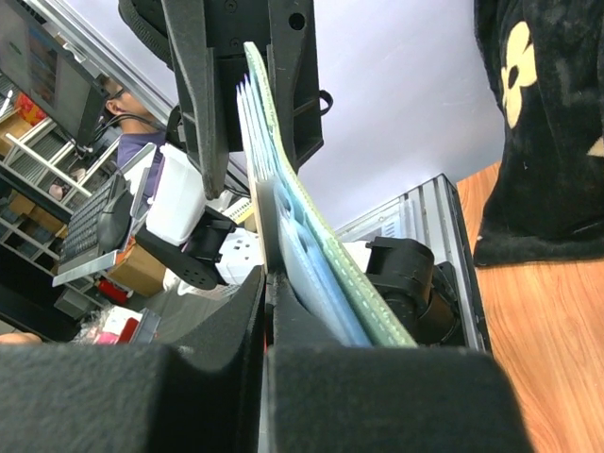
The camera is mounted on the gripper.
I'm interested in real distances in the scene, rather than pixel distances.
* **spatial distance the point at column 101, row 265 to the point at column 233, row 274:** 22 cm
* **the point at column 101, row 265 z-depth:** 58 cm
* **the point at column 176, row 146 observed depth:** 36 cm
